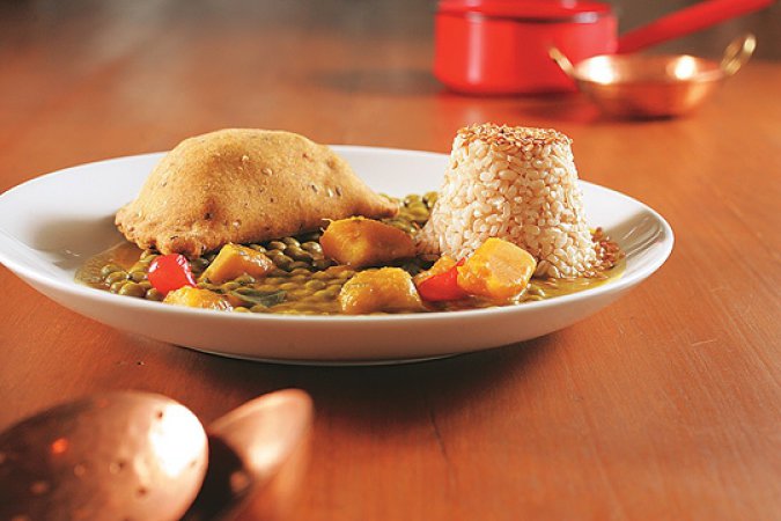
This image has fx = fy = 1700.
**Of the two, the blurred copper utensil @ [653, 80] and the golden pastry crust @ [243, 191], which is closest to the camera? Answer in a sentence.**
Between the golden pastry crust @ [243, 191] and the blurred copper utensil @ [653, 80], the nearer to the camera turns out to be the golden pastry crust.

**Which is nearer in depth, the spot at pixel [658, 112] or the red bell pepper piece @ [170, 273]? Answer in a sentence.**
Between the spot at pixel [658, 112] and the red bell pepper piece @ [170, 273], the one more in the foreground is the red bell pepper piece @ [170, 273].

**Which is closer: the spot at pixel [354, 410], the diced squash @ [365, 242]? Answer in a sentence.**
Out of the spot at pixel [354, 410] and the diced squash @ [365, 242], closest to the camera is the spot at pixel [354, 410].

